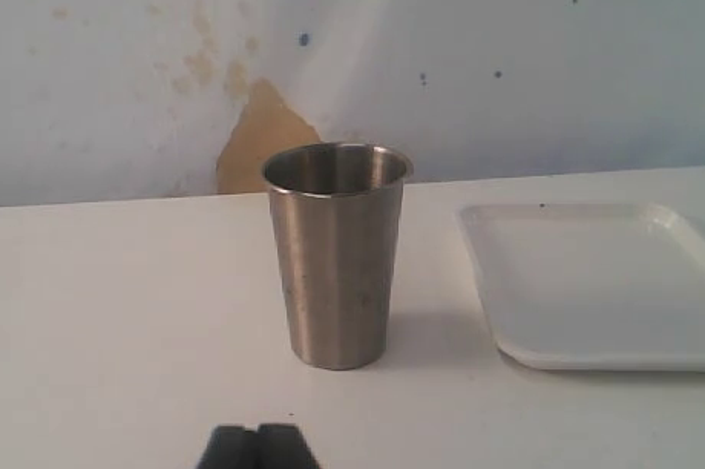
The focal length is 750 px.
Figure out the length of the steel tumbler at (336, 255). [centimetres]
roughly 14.1 centimetres

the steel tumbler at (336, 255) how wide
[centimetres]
roughly 6.9 centimetres

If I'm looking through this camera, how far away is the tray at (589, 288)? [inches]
roughly 21.2 inches

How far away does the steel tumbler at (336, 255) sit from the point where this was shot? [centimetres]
roughly 42.3 centimetres

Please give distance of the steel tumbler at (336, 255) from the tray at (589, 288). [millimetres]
roughly 227 millimetres

